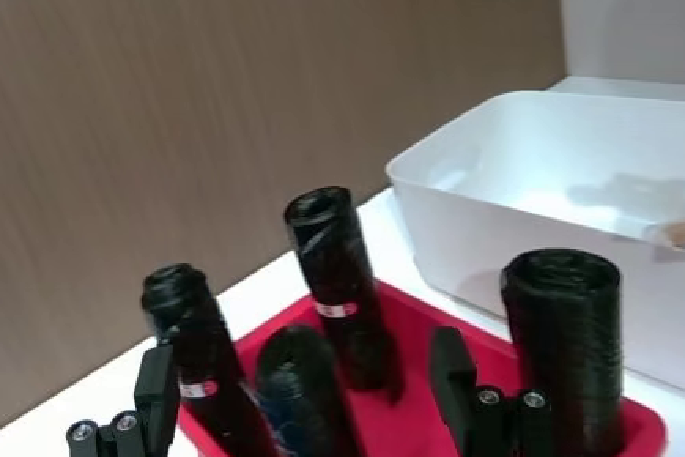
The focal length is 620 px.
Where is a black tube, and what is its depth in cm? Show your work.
Pixel: (299, 397)
Edge pixels: (269, 424), (345, 399)
Size in pixels = √((345 − 269)² + (424 − 399)²) = 80 px
Physical size ≈ 3.6 cm
Distance from the camera = focal length × physical size / size in pixels = 620 × 3.6 / 80 = 27.9 cm
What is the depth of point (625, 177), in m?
0.557
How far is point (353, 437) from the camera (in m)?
0.284
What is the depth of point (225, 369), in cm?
37.6
